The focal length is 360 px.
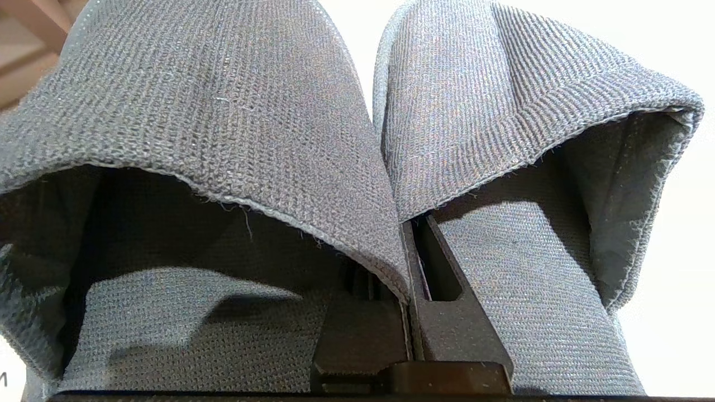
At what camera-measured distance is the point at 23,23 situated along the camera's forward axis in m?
0.533

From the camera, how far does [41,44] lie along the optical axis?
565mm

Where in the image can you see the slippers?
(358, 139)
